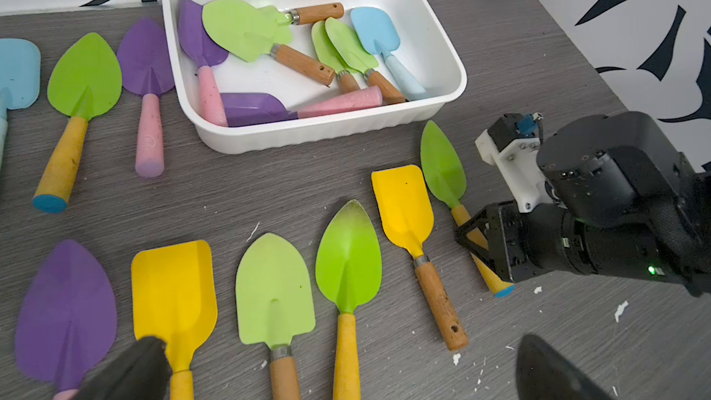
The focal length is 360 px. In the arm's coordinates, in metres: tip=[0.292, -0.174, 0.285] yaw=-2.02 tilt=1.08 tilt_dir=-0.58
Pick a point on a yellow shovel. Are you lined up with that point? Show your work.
Yellow shovel: pixel (173, 277)
Spot straight below the gripper: (263, 397)
Gap right in the image ~ -0.090 m
Gap up in the image ~ 0.084 m
Image right, in the arm's axes = (cos(yaw), sin(yaw)) = (cos(-2.02), sin(-2.02)) = (-0.434, -0.901)
Image up, in the arm's axes = (-sin(yaw), cos(yaw)) = (0.901, -0.434)
Move = gap right * image right + gap up * image up = -0.090 * (-0.434, -0.901) + 0.084 * (0.901, -0.434) = (0.115, 0.045) m
Target = tip + move = (0.292, -0.174) + (0.115, 0.045) = (0.407, -0.129) m
Distance to move = sqrt(0.115**2 + 0.045**2) = 0.123 m
Lined up (within 0.02 m)? 0.123 >= 0.02, so no
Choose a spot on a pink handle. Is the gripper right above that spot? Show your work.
Pink handle: pixel (151, 136)
Spot straight below the gripper: (263, 397)
Gap right in the image ~ -0.138 m
Gap up in the image ~ 0.213 m
Image right, in the arm's axes = (cos(yaw), sin(yaw)) = (cos(-2.02), sin(-2.02)) = (-0.434, -0.901)
Image up, in the arm's axes = (-sin(yaw), cos(yaw)) = (0.901, -0.434)
Move = gap right * image right + gap up * image up = -0.138 * (-0.434, -0.901) + 0.213 * (0.901, -0.434) = (0.252, 0.032) m
Target = tip + move = (0.292, -0.174) + (0.252, 0.032) = (0.544, -0.142) m
Distance to move = sqrt(0.252**2 + 0.032**2) = 0.254 m
Lined up (within 0.02 m)? 0.254 >= 0.02, so no
